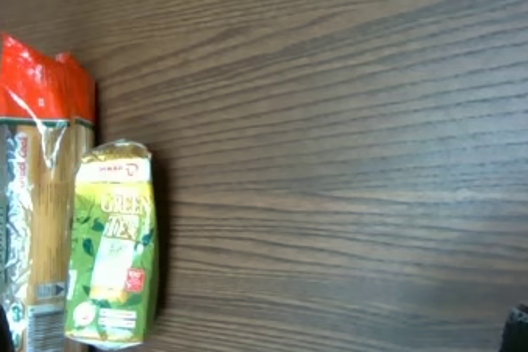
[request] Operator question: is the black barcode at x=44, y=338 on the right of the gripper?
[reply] no
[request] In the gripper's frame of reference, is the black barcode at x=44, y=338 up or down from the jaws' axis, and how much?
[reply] 0.198 meters down
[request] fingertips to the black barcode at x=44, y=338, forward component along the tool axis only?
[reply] 0.192 meters
